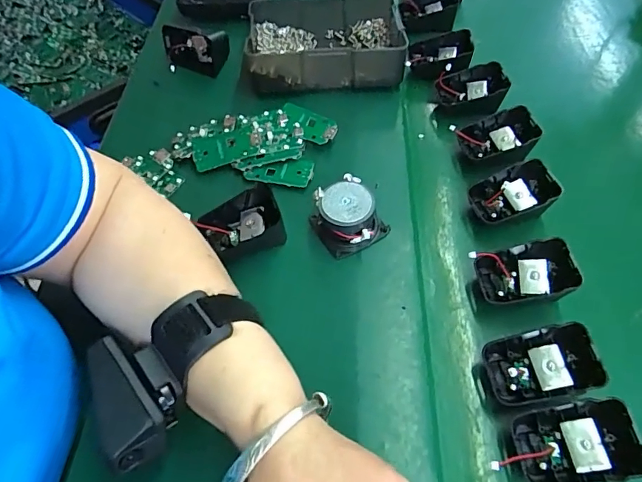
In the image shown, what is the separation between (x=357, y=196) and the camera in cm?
35.8

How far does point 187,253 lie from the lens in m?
0.28

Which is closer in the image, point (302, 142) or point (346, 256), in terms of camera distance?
point (346, 256)

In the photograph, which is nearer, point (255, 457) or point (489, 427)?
point (255, 457)

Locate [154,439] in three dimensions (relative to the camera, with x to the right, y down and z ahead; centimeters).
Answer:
(-8.2, 9.8, 23.6)

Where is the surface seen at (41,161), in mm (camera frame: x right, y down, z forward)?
(-148, -43, 250)

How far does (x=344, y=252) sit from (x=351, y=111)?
17.1cm

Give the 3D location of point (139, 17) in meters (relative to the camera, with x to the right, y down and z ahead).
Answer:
(-0.404, -0.500, 1.019)

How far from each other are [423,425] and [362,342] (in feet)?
0.22

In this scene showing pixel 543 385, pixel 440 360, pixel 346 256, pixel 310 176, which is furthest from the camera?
pixel 310 176

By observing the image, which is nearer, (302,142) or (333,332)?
(333,332)

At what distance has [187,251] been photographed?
0.28 meters

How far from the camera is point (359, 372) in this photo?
318 millimetres

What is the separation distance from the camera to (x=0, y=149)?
0.23 m

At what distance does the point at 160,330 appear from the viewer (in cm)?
25.1

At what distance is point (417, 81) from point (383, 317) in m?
0.29

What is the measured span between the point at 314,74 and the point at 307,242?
0.19 meters

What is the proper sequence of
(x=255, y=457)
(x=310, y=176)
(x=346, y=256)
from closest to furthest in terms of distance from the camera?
(x=255, y=457)
(x=346, y=256)
(x=310, y=176)

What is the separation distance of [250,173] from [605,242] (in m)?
0.72

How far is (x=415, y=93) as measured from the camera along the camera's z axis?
492mm

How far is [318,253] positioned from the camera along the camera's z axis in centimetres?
37.5

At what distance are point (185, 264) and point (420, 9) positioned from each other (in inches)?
17.33

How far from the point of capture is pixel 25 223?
0.789ft
